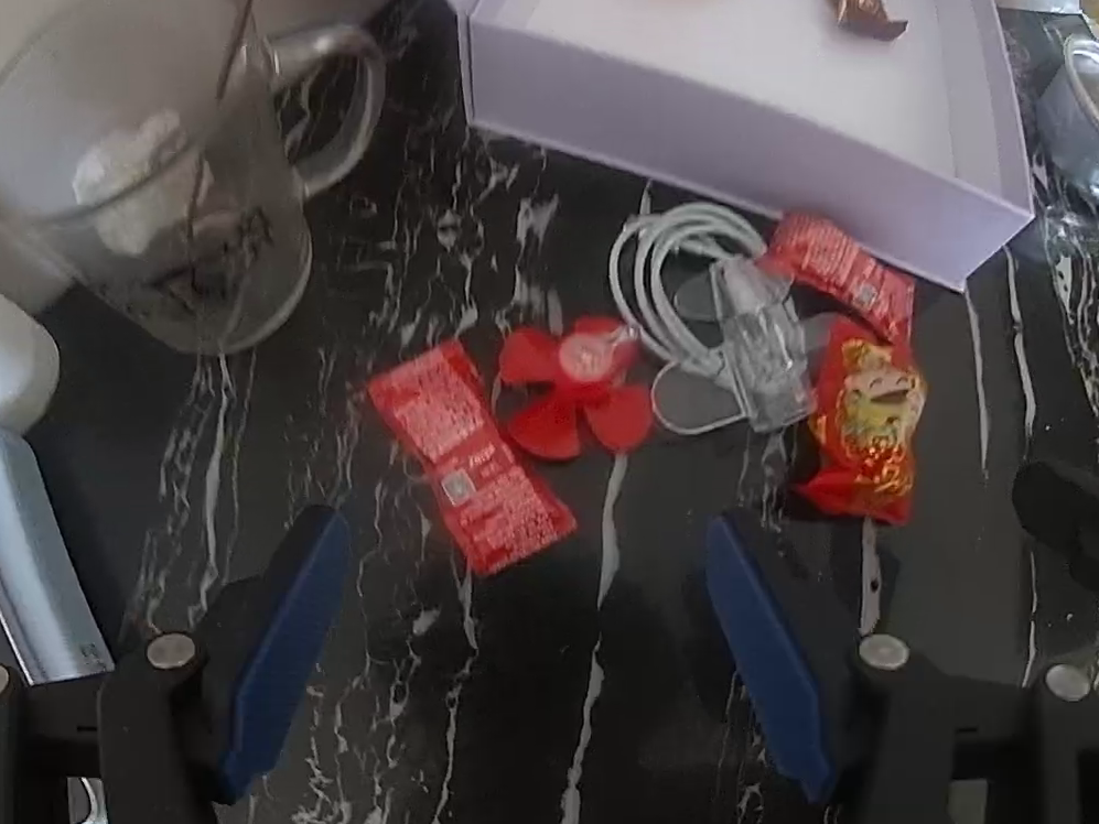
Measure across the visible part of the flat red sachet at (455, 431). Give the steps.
Real size ≈ 7.5 cm
Endpoints: (412, 360), (529, 555)
Size in pixels = √((529 - 412)² + (555 - 360)²) = 227 px
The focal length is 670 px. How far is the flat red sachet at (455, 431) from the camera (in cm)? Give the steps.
Distance = focal length × real size / size in pixels = 670 × 7.5 / 227 = 22.1 cm
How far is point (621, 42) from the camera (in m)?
0.286
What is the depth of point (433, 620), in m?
0.196
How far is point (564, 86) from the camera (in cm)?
23.2
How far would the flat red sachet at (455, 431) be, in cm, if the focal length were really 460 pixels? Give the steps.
Distance = focal length × real size / size in pixels = 460 × 7.5 / 227 = 15.2 cm
